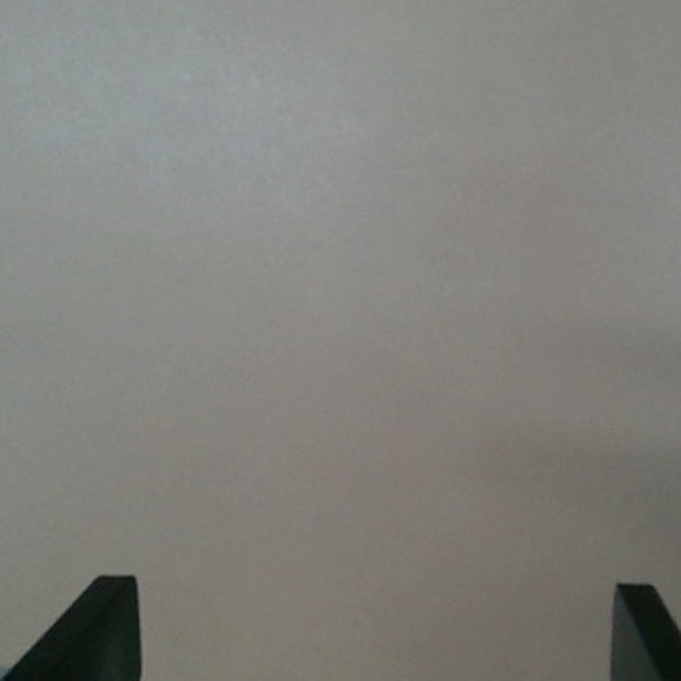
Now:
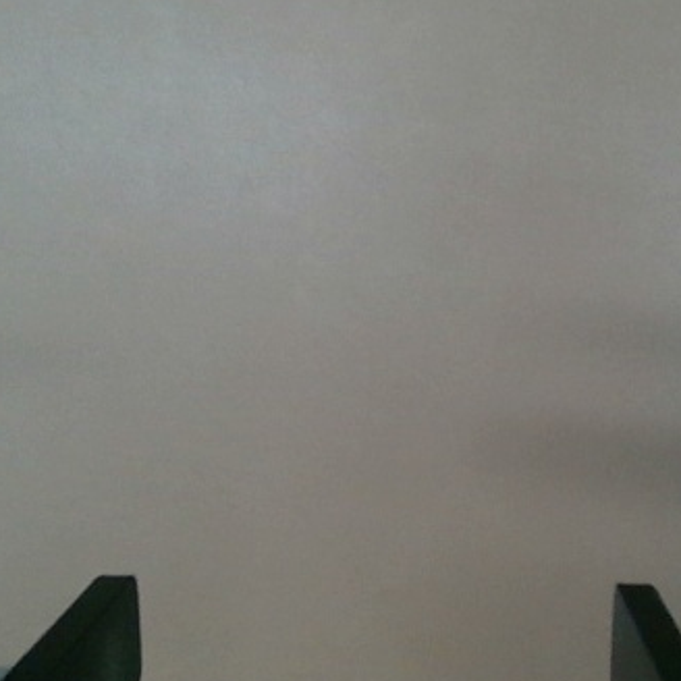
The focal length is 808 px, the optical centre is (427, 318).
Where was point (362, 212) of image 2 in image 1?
[374, 217]
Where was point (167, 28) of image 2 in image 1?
[188, 25]
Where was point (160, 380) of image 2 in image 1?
[165, 376]
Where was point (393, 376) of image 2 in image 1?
[397, 382]
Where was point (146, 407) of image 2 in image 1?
[149, 402]
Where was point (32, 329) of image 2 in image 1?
[38, 318]
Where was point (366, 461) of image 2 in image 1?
[366, 466]
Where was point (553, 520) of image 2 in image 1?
[550, 531]
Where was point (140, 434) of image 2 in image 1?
[141, 429]
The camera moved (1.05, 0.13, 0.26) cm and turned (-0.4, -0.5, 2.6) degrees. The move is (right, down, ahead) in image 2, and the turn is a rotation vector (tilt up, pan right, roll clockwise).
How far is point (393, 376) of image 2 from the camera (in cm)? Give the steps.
Match in image 1: (397, 382)
Lens distortion: small
With the camera's turn undone = (397, 382) rotated by (0.4, 0.5, -2.6) degrees = (407, 377)
Shift in x = 407 − 393 = 14 px
Pixels from centre = 407 − 427 = -20 px
Depth = (focal length × move right − pixels from centre × move ahead) / shift = (808 × 1.05 − (-20) × 0.26) / 14 = (848.4 − (-5.2)) / 14 = 853.6 / 14 = 61.0 cm
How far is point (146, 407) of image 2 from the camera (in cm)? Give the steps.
Match in image 1: (149, 402)
Lens distortion: small
With the camera's turn undone = (149, 402) rotated by (0.4, 0.5, -2.6) degrees = (161, 408)
Shift in x = 161 − 146 = 15 px
Pixels from centre = 161 − 427 = -266 px
Depth = (focal length × move right − pixels from centre × move ahead) / shift = (808 × 1.05 − (-266) × 0.26) / 15 = (848.4 − (-69.16)) / 15 = 917.56 / 15 = 61.2 cm
